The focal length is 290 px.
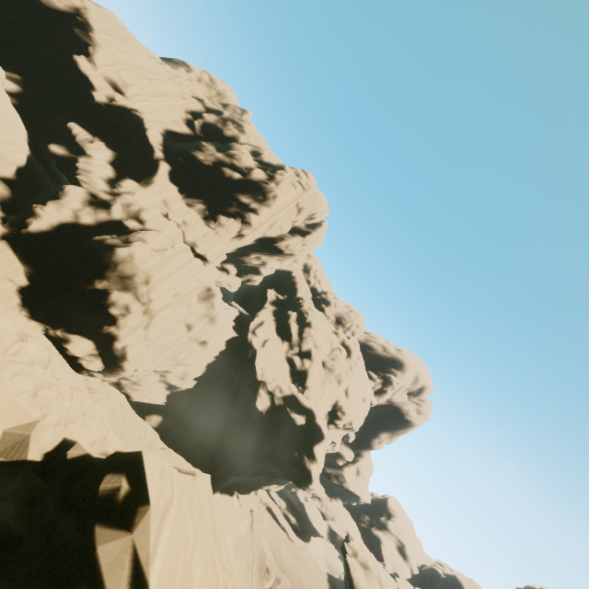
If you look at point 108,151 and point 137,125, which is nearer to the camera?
point 108,151

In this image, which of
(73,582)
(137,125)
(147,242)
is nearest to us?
(73,582)

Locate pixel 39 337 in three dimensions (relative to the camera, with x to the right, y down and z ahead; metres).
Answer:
(-5.70, 0.96, 6.58)

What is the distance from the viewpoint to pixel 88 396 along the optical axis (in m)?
7.37

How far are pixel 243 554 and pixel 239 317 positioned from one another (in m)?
36.4

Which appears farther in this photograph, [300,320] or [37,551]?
[300,320]

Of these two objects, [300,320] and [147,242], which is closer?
[147,242]

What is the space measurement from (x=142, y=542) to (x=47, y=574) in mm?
966

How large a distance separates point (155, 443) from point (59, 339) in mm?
15896

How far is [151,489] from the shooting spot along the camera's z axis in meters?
4.20

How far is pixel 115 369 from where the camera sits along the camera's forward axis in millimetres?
28453

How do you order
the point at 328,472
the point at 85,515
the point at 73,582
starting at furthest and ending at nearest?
the point at 328,472
the point at 85,515
the point at 73,582

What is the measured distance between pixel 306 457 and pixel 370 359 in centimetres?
3764

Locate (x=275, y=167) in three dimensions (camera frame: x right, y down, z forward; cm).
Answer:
(-245, -1658, 3831)

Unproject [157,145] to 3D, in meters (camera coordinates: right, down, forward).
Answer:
(-14.94, -16.24, 32.19)

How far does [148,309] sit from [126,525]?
88.8 ft

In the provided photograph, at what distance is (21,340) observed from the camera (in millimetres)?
5641

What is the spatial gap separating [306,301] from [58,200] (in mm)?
39462

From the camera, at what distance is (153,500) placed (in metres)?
4.09

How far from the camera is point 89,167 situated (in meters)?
28.0

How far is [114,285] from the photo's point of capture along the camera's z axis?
2661 centimetres

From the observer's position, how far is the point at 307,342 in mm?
46906

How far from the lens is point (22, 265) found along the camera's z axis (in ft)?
79.7
